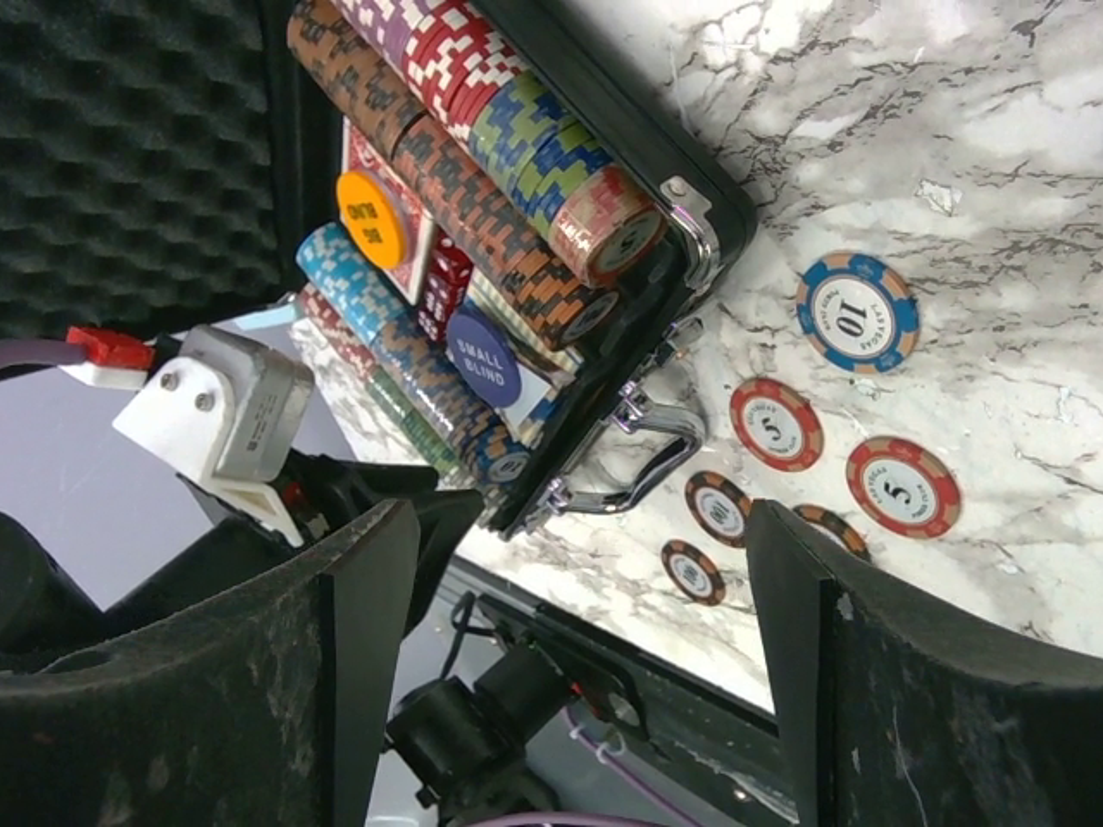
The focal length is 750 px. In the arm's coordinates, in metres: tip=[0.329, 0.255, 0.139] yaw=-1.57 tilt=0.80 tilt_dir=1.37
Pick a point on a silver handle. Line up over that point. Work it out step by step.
Silver handle: at (645, 459)
Going straight down, the gripper lands at: (896, 283)
Offset right in the picture ~ -0.098 m
Offset up in the picture ~ -0.141 m
Picture right, in the arm's axes = (cos(yaw), sin(yaw)) = (cos(-1.57), sin(-1.57)) = (0.001, -1.000)
Picture up, in the arm's axes = (-sin(yaw), cos(yaw)) = (1.000, 0.001)
Move = offset right * picture right + offset up * picture up = -0.098 * (0.001, -1.000) + (-0.141) * (1.000, 0.001) = (-0.141, 0.098) m
New position = tip + move = (0.329, 0.255) + (-0.141, 0.098) = (0.188, 0.353) m
Distance to move = sqrt((-0.141)**2 + 0.098**2) = 0.172 m
Lined up already (within 0.02 m)? 0.172 >= 0.02, so no
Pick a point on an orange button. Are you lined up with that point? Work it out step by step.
Orange button: at (373, 219)
Going straight down, the gripper lands at: (896, 283)
Offset right in the picture ~ -0.235 m
Offset up in the picture ~ -0.049 m, ignoring height (the point only appears above the landing spot because of the viewpoint)
Picture right, in the arm's axes = (cos(yaw), sin(yaw)) = (cos(-1.57), sin(-1.57)) = (0.001, -1.000)
Picture up, in the arm's axes = (-sin(yaw), cos(yaw)) = (1.000, 0.001)
Move = offset right * picture right + offset up * picture up = -0.235 * (0.001, -1.000) + (-0.049) * (1.000, 0.001) = (-0.049, 0.235) m
New position = tip + move = (0.329, 0.255) + (-0.049, 0.235) = (0.280, 0.490) m
Distance to move = sqrt((-0.049)**2 + 0.235**2) = 0.240 m
Lined up (within 0.02 m)? 0.240 >= 0.02, so no
